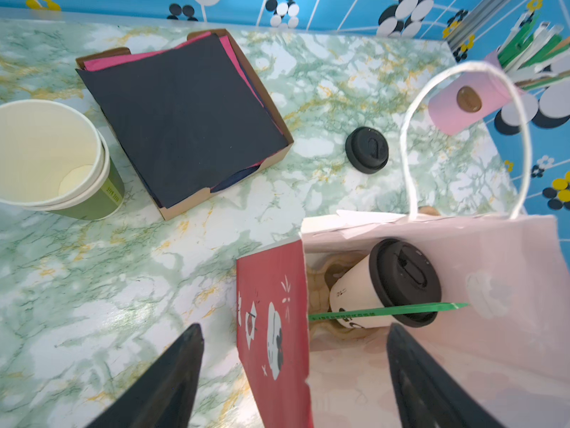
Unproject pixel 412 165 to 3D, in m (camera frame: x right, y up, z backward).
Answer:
(0.284, 0.103, -0.524)

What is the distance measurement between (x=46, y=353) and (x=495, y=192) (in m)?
0.89

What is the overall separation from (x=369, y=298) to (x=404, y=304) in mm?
36

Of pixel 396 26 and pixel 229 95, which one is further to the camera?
pixel 396 26

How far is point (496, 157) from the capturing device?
0.64m

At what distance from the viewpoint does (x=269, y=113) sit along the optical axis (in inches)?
14.94

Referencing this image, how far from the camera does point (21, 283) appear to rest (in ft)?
0.91

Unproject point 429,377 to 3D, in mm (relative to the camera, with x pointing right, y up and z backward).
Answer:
(41, -44, -70)

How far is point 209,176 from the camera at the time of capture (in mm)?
320

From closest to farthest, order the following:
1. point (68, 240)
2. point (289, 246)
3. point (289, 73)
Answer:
1. point (289, 246)
2. point (68, 240)
3. point (289, 73)

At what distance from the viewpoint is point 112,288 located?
0.30 m

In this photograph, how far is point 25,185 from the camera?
22.6cm

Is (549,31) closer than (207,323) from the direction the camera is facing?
No

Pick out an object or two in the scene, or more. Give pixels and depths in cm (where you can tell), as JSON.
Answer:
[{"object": "black lid", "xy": [404, 282], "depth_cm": 25.0}, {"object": "brown box", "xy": [183, 207], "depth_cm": 32.3}, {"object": "paper bag", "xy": [514, 282]}]

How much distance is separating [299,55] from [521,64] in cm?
42.5

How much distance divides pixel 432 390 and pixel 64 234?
0.39m

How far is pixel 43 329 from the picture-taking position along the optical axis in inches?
10.85

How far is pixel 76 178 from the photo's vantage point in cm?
28.6
